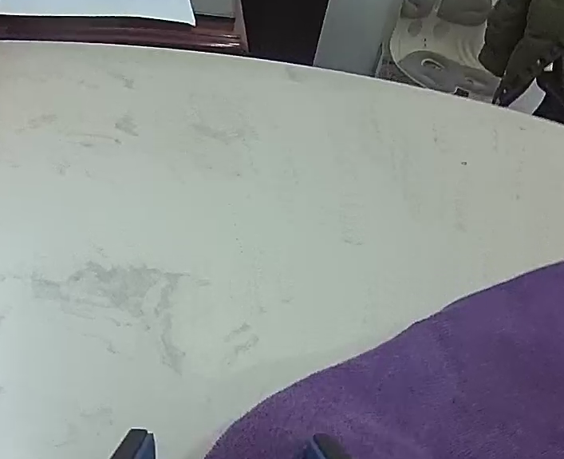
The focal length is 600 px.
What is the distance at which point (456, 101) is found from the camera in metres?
0.541

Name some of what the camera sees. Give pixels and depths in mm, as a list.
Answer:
- pale marbled table (138, 207): 350 mm

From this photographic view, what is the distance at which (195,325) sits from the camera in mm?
295

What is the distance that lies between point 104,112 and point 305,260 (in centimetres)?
19.0

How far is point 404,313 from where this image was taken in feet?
1.086

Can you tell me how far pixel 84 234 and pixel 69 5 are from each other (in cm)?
36.4

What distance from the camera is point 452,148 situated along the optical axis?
47.7cm

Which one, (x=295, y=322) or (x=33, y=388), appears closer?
(x=33, y=388)

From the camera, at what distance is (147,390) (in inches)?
10.33

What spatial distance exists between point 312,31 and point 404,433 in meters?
1.643

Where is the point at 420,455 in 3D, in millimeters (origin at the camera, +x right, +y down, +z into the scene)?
(62, 97, 243)

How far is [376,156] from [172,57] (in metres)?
0.195

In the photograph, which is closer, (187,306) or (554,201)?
(187,306)

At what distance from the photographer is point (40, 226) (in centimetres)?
32.3

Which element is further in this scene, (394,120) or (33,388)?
(394,120)

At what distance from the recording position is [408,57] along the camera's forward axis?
1.968 metres

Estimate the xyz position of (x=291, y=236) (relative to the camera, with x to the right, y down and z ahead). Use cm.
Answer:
(0.6, 0.4, 35.7)

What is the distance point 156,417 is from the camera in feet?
0.830
